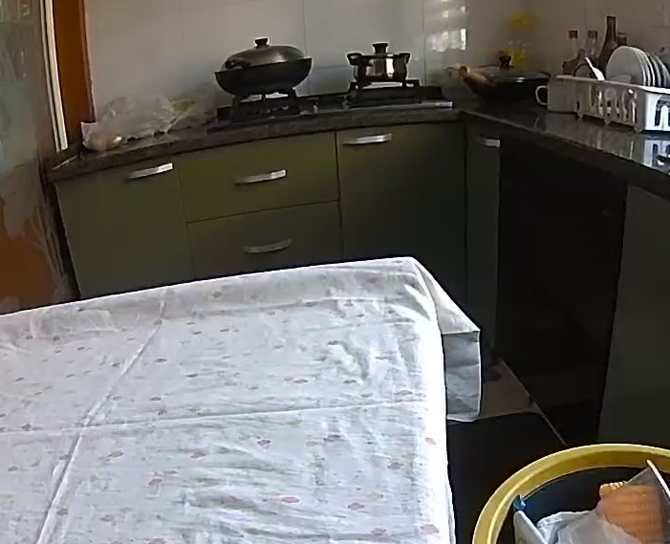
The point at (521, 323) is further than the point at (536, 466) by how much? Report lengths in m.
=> Roughly 1.08 m
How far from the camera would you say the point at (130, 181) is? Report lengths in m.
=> Roughly 1.69 m
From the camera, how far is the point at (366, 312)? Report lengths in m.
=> Roughly 0.59 m
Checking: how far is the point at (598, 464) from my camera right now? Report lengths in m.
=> Roughly 0.41 m
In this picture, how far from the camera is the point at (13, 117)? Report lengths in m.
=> Roughly 1.45 m
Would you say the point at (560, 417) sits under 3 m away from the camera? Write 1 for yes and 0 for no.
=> 1
